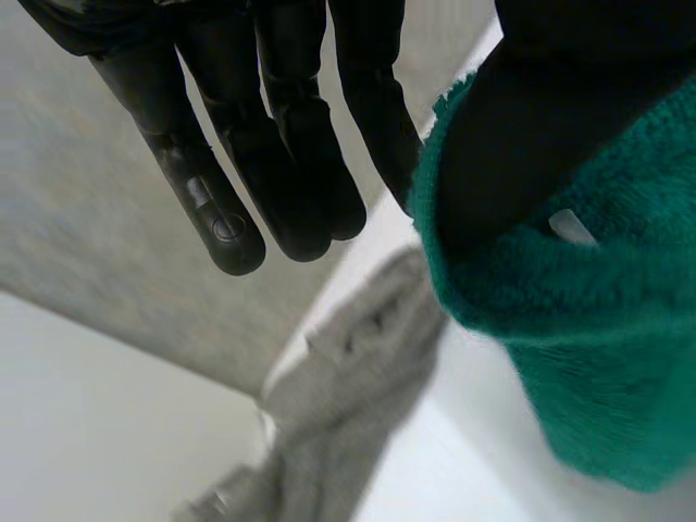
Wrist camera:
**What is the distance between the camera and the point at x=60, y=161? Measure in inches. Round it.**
The estimated depth of the point at x=60, y=161 from the camera is 23 inches.

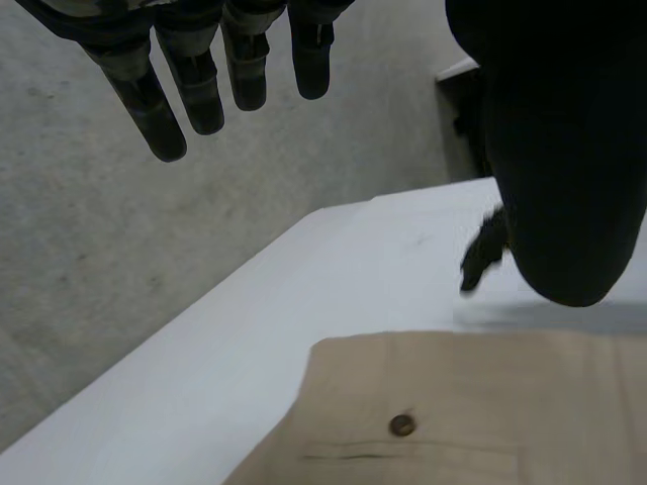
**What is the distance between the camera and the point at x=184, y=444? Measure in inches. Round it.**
The estimated depth of the point at x=184, y=444 from the camera is 15 inches.

